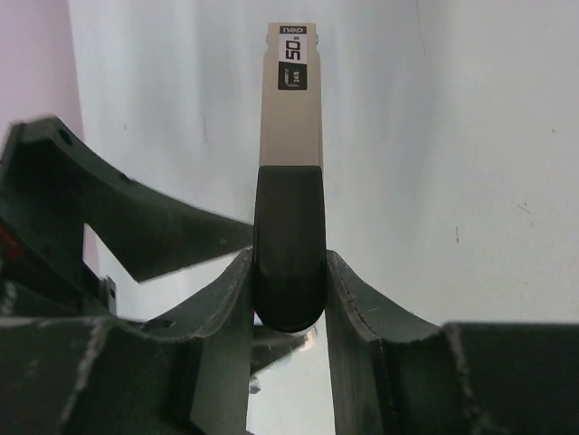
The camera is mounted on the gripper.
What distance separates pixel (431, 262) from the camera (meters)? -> That's 0.235 meters.
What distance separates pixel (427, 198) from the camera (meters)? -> That's 0.230 meters.
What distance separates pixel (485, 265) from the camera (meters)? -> That's 0.215 meters.
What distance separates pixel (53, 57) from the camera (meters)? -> That's 0.472 meters.
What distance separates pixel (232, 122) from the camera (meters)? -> That's 0.322 meters.
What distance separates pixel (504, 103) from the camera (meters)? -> That's 0.197 meters.
